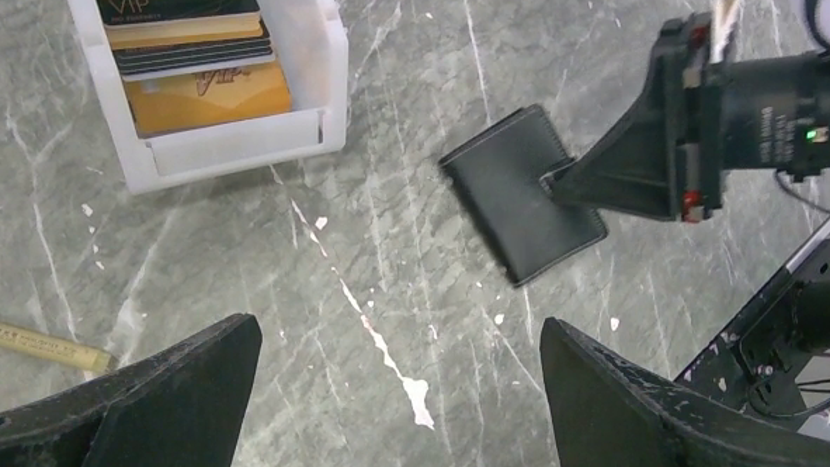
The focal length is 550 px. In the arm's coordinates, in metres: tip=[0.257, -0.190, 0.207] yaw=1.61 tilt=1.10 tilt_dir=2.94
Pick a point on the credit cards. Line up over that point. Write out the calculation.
Credit cards: pixel (183, 28)
Where the gripper would land: (287, 348)
Offset right in the picture ≈ -0.072 m
Offset up in the picture ≈ 0.177 m
Picture right, in the arm's axes = (cos(yaw), sin(yaw)) = (cos(1.61), sin(1.61)) = (-0.039, 0.999)
Picture up, in the arm's axes = (-sin(yaw), cos(yaw)) = (-0.999, -0.039)
Move = offset right * picture right + offset up * picture up = -0.072 * (-0.039, 0.999) + 0.177 * (-0.999, -0.039) = (-0.174, -0.079) m
Goal = tip + move = (0.257, -0.190) + (-0.174, -0.079) = (0.083, -0.269) m
Distance to move = sqrt((-0.174)^2 + (-0.079)^2) = 0.191 m
Already lined up (within 0.02 m)? 0.191 >= 0.02, so no
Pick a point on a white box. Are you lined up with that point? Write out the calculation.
White box: pixel (239, 148)
Where the gripper would land: (287, 348)
Offset right in the picture ≈ -0.038 m
Offset up in the picture ≈ 0.105 m
Picture right, in the arm's axes = (cos(yaw), sin(yaw)) = (cos(1.61), sin(1.61)) = (-0.039, 0.999)
Picture up, in the arm's axes = (-sin(yaw), cos(yaw)) = (-0.999, -0.039)
Move = offset right * picture right + offset up * picture up = -0.038 * (-0.039, 0.999) + 0.105 * (-0.999, -0.039) = (-0.103, -0.042) m
Goal = tip + move = (0.257, -0.190) + (-0.103, -0.042) = (0.154, -0.232) m
Distance to move = sqrt((-0.103)^2 + (-0.042)^2) = 0.111 m
Lined up (within 0.02 m)? 0.111 >= 0.02, so no
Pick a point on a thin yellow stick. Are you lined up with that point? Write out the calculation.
Thin yellow stick: pixel (35, 341)
Where the gripper would land: (287, 348)
Offset right in the picture ≈ -0.127 m
Offset up in the picture ≈ 0.001 m
Picture right, in the arm's axes = (cos(yaw), sin(yaw)) = (cos(1.61), sin(1.61)) = (-0.039, 0.999)
Picture up, in the arm's axes = (-sin(yaw), cos(yaw)) = (-0.999, -0.039)
Move = offset right * picture right + offset up * picture up = -0.127 * (-0.039, 0.999) + 0.001 * (-0.999, -0.039) = (0.004, -0.127) m
Goal = tip + move = (0.257, -0.190) + (0.004, -0.127) = (0.261, -0.317) m
Distance to move = sqrt(0.004^2 + (-0.127)^2) = 0.127 m
Lined up (within 0.02 m)? 0.127 >= 0.02, so no
